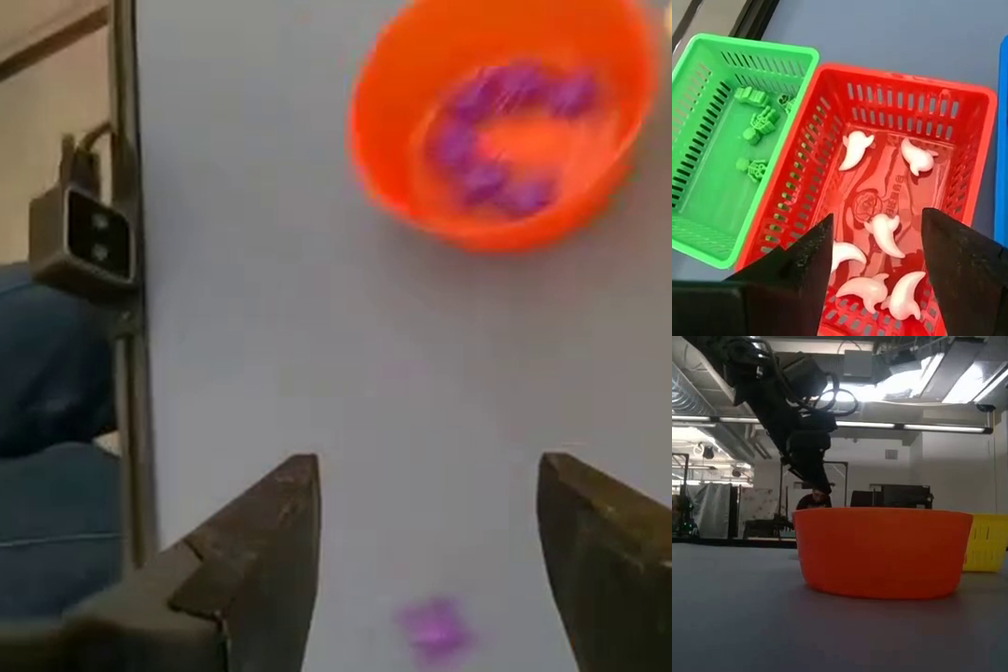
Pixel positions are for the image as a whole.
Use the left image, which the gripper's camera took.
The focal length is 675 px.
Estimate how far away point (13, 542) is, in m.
0.452
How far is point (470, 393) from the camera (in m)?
0.276
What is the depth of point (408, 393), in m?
0.288
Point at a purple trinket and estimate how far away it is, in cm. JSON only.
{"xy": [433, 629], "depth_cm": 26.0}
